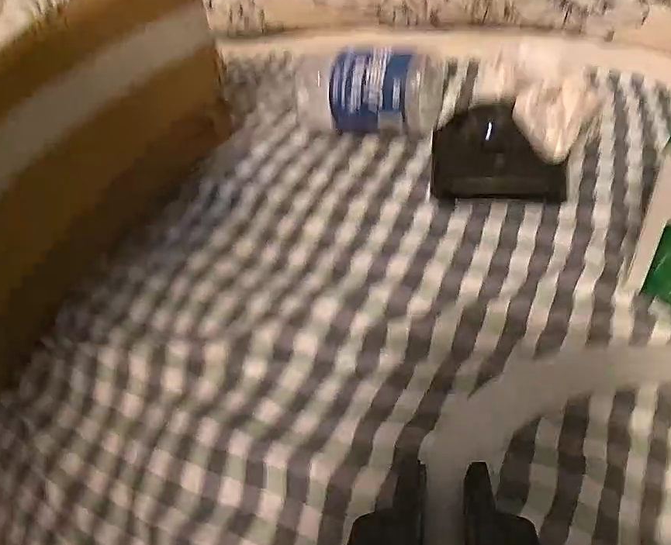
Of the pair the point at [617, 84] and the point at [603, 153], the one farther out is the point at [617, 84].
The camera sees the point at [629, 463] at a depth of 0.142 m.
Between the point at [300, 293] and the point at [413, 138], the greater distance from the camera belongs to the point at [413, 138].
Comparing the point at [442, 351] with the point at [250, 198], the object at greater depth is the point at [250, 198].
